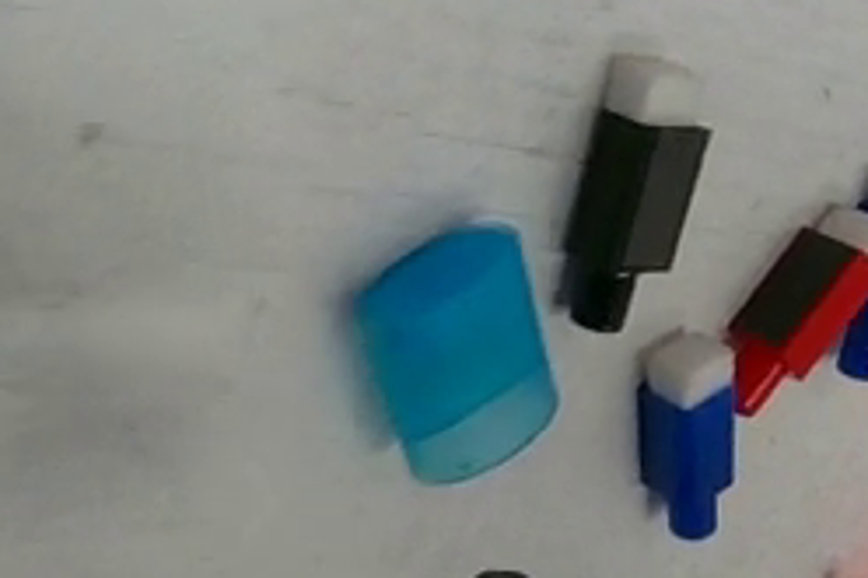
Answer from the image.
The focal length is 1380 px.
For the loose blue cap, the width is 0.03 meters.
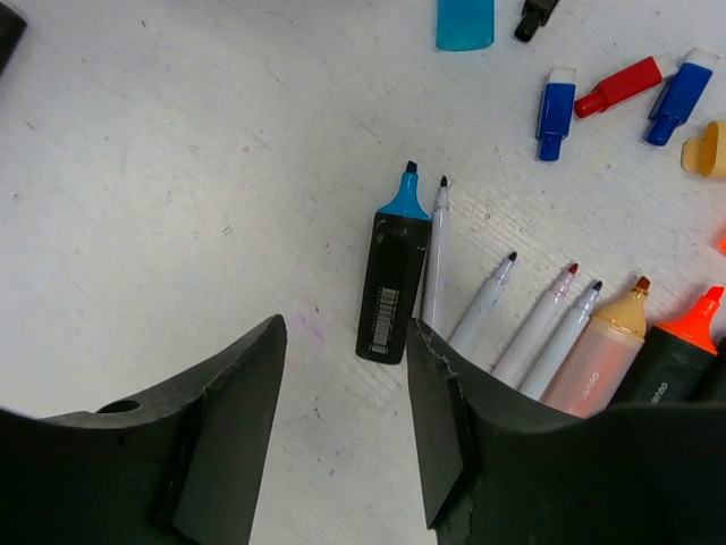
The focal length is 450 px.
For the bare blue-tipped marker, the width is 0.03 meters.
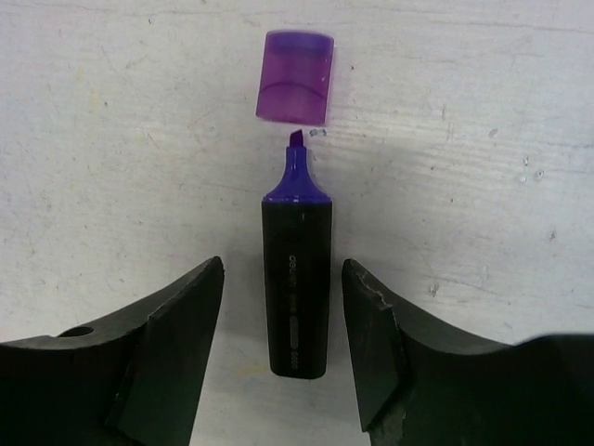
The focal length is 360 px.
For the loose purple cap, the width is 0.03 meters.
